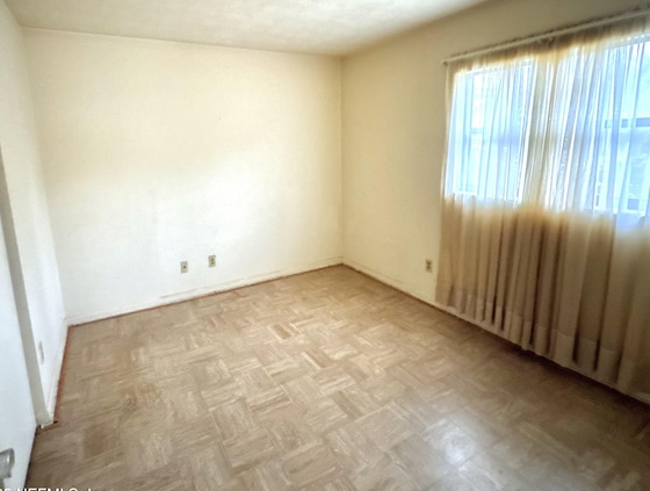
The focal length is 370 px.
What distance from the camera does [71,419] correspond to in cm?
206

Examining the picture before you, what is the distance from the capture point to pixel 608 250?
2017 millimetres

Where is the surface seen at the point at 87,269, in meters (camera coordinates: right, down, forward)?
(-2.01, 0.20, 3.17)

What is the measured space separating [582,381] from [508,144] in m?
1.58

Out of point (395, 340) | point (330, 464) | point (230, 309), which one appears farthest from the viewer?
point (230, 309)

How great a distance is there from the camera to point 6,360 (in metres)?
1.59

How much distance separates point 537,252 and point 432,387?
1.10 meters

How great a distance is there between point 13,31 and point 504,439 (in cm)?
380

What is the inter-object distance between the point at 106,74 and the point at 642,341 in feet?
13.4

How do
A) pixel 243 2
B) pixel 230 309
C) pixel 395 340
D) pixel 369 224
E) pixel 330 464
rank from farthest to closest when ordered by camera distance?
pixel 369 224 > pixel 230 309 > pixel 395 340 > pixel 243 2 > pixel 330 464

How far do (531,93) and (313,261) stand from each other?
2830mm

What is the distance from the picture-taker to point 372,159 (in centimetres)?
384

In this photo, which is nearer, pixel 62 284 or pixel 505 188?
pixel 505 188

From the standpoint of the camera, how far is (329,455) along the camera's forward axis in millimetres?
1780

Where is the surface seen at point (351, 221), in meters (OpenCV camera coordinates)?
(0.32, -0.29, 4.36)

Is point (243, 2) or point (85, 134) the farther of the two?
point (85, 134)

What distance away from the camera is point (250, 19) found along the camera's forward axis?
2.65 m

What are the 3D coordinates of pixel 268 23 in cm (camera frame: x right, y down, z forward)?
(-42, -169, 276)

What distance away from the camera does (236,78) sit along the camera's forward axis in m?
3.50

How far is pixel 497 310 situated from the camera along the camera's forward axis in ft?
8.75

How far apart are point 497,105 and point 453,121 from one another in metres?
0.38

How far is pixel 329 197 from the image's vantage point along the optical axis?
4338mm

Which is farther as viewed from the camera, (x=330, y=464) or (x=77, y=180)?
(x=77, y=180)
